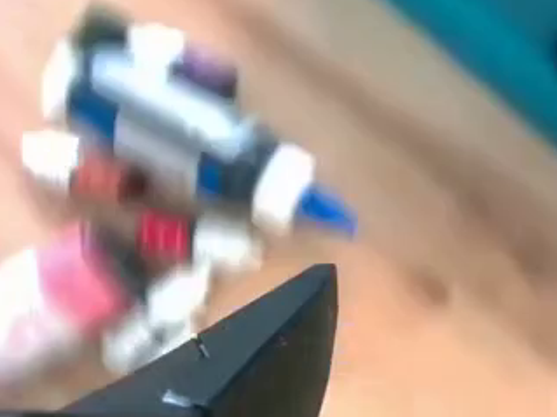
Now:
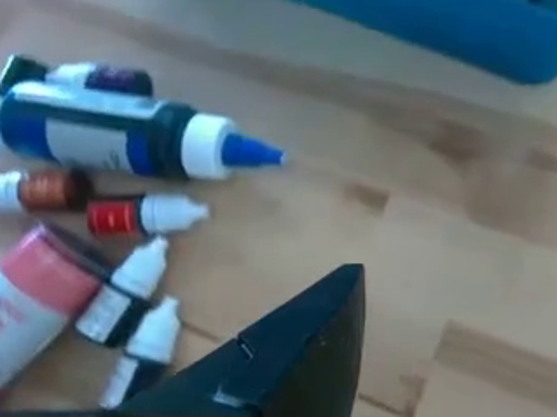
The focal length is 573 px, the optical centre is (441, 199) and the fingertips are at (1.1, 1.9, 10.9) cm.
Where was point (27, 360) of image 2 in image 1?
[34, 364]
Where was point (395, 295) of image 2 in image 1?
[425, 401]
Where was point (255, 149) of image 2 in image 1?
[331, 203]
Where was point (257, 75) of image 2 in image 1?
[352, 107]
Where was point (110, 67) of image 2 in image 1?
[199, 50]
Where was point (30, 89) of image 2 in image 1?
[110, 71]
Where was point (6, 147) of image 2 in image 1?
[67, 113]
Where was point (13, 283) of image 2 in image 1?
[42, 277]
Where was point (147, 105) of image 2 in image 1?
[231, 122]
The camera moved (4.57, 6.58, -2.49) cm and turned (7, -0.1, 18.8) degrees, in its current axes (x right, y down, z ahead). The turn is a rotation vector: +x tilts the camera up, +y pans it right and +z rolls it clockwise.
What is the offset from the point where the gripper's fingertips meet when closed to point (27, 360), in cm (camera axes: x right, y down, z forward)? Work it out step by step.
Same point in image 1: (34, 364)
Lens distortion: small
With the camera's turn undone = (34, 364) rotated by (-7, 0.1, -18.8) degrees = (103, 574)
Disparity in y = 574 - 360 = 214 px
Pixels from centre = 574 - 199 = 375 px
Depth = (focal length * move down - pixels from centre * move ahead) / disparity = (573 * 6.58 - 375 * (-2.49)) / 214 = (3770.34 - (-933.75)) / 214 = 4704.09 / 214 = 22.0 cm
Right of the camera ≈ -16.2 cm
Down from the camera ≈ 6.3 cm
From the fingertips = (right, down, depth) - fingertips = (-16.2, 6.3, 22.0) - (1.1, 1.9, 10.9) = (-17.3, 4.4, 11.1) cm
If I closed now, would that point be between the fingertips? no
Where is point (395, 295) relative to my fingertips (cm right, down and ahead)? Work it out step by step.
Same point in image 1: (425, 401)
Lens distortion: small
With the camera's turn undone = (425, 401) rotated by (-7, 0.1, -18.8) degrees = (506, 476)
Disparity in y = 476 - 295 = 181 px
Pixels from centre = 476 - 199 = 277 px
Depth = (focal length * move down - pixels from centre * move ahead) / disparity = (573 * 6.58 - 277 * (-2.49)) / 181 = (3770.34 - (-689.73)) / 181 = 4460.07 / 181 = 24.6 cm
Right of the camera = (x - centre x) * depth / focal length = (395 - 441) * 24.6 / 573 = -2.0 cm
Down from the camera = (y - centre y) * depth / focal length = (295 - 199) * 24.6 / 573 = 4.1 cm
From the fingertips = (right, down, depth) - fingertips = (-2.0, 4.1, 24.6) - (1.1, 1.9, 10.9) = (-3.1, 2.2, 13.7) cm
If I closed now, would that point be between the fingertips? no
